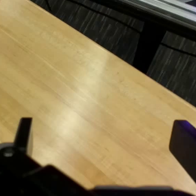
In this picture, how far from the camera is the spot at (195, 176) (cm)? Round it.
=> 14 centimeters
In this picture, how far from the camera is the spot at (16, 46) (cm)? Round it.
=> 50 centimeters
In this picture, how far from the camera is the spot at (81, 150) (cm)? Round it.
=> 44 centimeters
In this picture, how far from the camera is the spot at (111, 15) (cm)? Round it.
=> 157 centimeters
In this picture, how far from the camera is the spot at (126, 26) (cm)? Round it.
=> 154 centimeters
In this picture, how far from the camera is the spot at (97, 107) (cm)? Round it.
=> 46 centimeters
